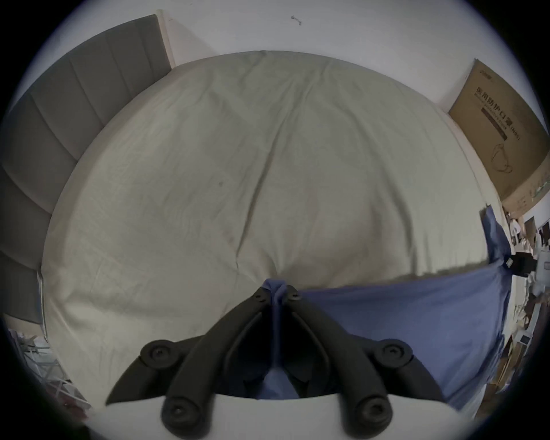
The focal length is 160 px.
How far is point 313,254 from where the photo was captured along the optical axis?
122 millimetres

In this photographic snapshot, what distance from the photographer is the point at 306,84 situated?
0.800ft

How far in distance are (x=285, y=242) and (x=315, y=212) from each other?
0.121ft

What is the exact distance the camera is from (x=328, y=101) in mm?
214

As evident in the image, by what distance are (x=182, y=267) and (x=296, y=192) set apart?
11.6 centimetres

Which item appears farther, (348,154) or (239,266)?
(348,154)

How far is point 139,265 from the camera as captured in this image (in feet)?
0.368

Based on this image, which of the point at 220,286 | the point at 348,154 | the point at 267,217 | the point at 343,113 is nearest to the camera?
the point at 220,286

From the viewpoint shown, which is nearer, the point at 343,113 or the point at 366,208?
the point at 366,208

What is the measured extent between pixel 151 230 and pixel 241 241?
92 mm

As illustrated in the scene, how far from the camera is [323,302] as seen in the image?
0.121 metres

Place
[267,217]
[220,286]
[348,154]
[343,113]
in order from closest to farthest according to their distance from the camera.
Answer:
1. [220,286]
2. [267,217]
3. [348,154]
4. [343,113]

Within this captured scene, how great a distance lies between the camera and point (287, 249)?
4.83 inches

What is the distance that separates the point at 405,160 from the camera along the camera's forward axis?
0.169 meters

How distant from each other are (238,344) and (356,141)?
0.743 feet

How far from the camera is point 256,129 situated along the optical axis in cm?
17.6

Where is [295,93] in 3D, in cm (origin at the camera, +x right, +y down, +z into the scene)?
(3.4, -21.9, 22.2)

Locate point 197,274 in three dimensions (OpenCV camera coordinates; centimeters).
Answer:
(-6.1, 4.2, 11.3)

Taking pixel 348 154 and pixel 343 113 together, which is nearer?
pixel 348 154

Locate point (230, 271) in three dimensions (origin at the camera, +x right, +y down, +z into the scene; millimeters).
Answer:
(-34, 38, 115)

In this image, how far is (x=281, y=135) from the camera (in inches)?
6.74

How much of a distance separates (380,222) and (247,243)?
0.399 ft

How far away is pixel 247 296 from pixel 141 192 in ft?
0.526
